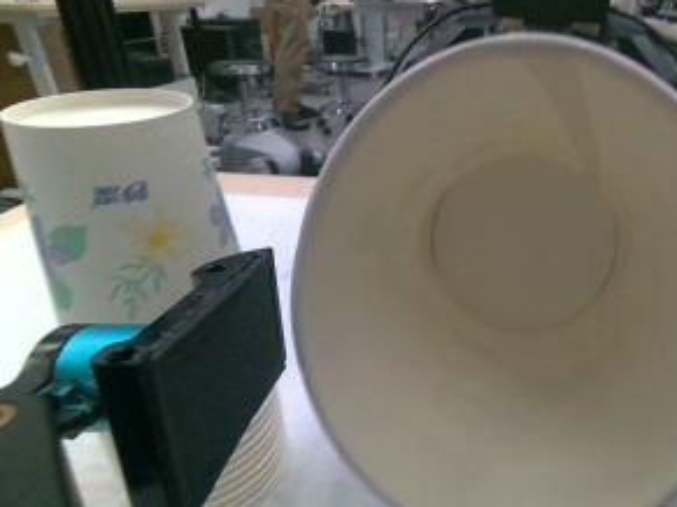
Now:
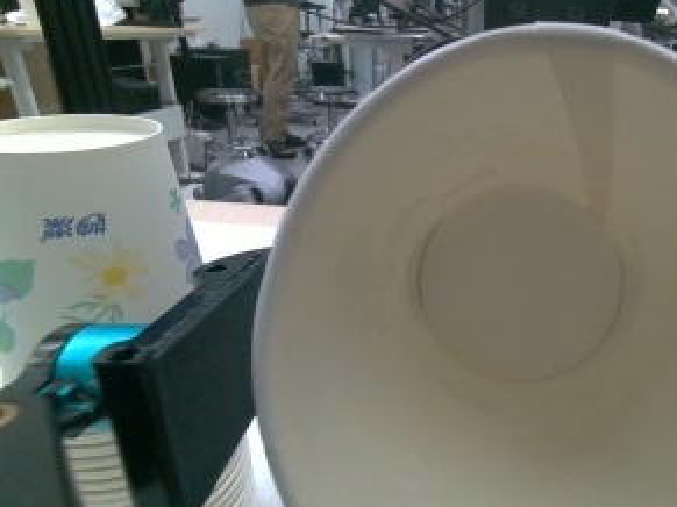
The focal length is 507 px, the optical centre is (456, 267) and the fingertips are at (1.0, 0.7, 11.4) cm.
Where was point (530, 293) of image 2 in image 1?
[538, 248]
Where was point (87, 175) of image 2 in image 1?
[128, 147]
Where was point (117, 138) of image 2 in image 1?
[152, 111]
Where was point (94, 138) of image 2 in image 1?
[131, 112]
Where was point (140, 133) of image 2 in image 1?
[173, 106]
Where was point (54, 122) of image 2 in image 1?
[92, 97]
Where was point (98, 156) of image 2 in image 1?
[137, 129]
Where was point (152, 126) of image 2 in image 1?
[183, 100]
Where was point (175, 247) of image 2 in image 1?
[209, 213]
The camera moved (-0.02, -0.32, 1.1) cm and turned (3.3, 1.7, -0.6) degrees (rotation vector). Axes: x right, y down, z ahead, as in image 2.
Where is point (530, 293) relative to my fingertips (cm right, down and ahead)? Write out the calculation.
Match in image 1: (538, 248)
Lens distortion: small
Without the rotation = (538, 248) rotated by (-3.3, -1.7, 0.6) degrees = (523, 278)
Parallax in y = 278 - 293 = -15 px
Pixels from centre = 278 - 267 = 11 px
Depth = (focal length × move down - pixels from centre × move ahead) / parallax = (507 × (-0.32) - 11 × 1.1) / (-15) = (-162.24 - 12.1) / (-15) = -174.34 / (-15) = 11.6 cm
Right of the camera = (x - centre x) × depth / focal length = (530 - 456) × 11.6 / 507 = 1.7 cm
Down from the camera = (y - centre y) × depth / focal length = (293 - 267) × 11.6 / 507 = 0.6 cm
Offset = (right, down, depth) - fingertips = (1.7, 0.6, 11.6) - (1.0, 0.7, 11.4) = (0.7, -0.1, 0.2) cm
Between the fingers? yes
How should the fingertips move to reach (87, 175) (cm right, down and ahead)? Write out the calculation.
Match in image 1: (128, 147)
Lens distortion: small
Without the rotation = (128, 147) rotated by (-3.3, -1.7, 0.6) degrees = (112, 172)
Parallax in x = 112 - 87 = 25 px
Pixels from centre = 112 - 456 = -344 px
Depth = (focal length × move right - pixels from centre × move ahead) / parallax = (507 × (-0.02) - (-344) × 1.1) / 25 = (-10.14 - (-378.4)) / 25 = 368.26 / 25 = 14.7 cm
Right of the camera = (x - centre x) × depth / focal length = (87 - 456) × 14.7 / 507 = -10.7 cm
Down from the camera = (y - centre y) × depth / focal length = (175 - 267) × 14.7 / 507 = -2.7 cm
Offset = (right, down, depth) - fingertips = (-10.7, -2.7, 14.7) - (1.0, 0.7, 11.4) = (-11.7, -3.4, 3.3) cm
Between the fingers? no
